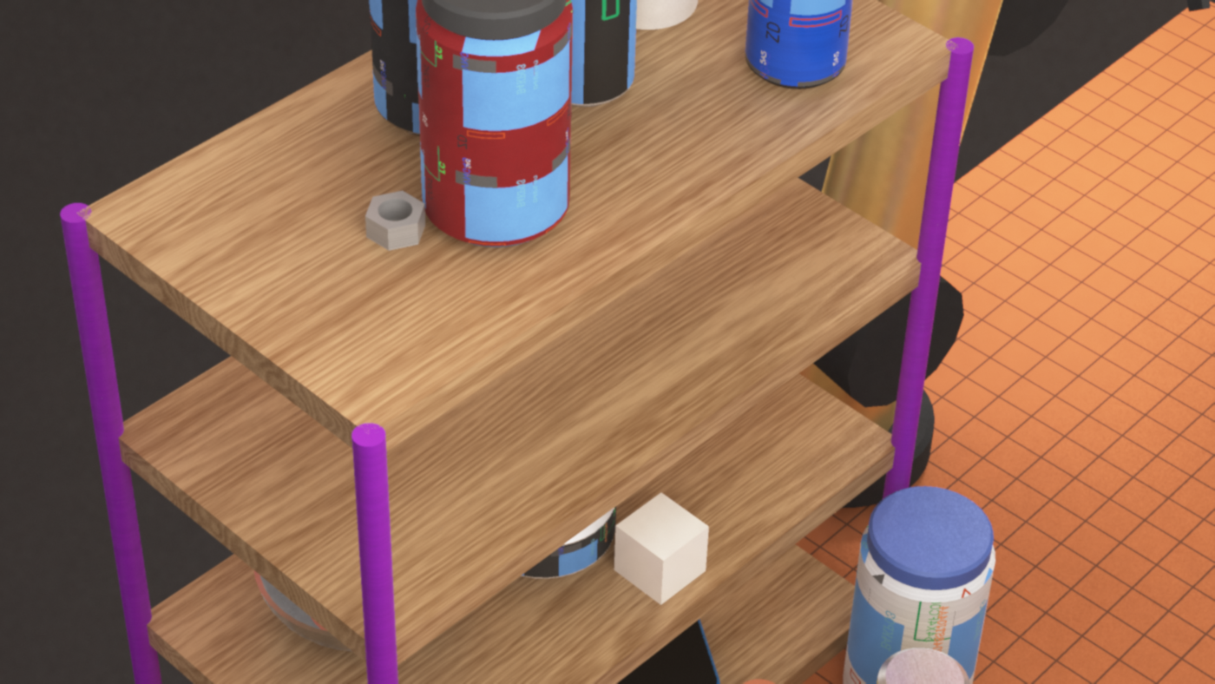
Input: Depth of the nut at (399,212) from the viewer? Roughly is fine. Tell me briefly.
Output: I'd say 124 cm.
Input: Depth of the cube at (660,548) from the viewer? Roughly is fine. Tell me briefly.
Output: I'd say 144 cm.
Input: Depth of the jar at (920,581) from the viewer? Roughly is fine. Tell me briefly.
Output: I'd say 150 cm.
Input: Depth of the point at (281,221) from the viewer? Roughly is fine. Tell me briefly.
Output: I'd say 124 cm.
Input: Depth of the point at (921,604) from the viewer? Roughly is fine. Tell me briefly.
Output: I'd say 151 cm.
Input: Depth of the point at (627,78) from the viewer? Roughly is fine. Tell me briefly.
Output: I'd say 131 cm.
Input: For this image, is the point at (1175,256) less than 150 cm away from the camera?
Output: no
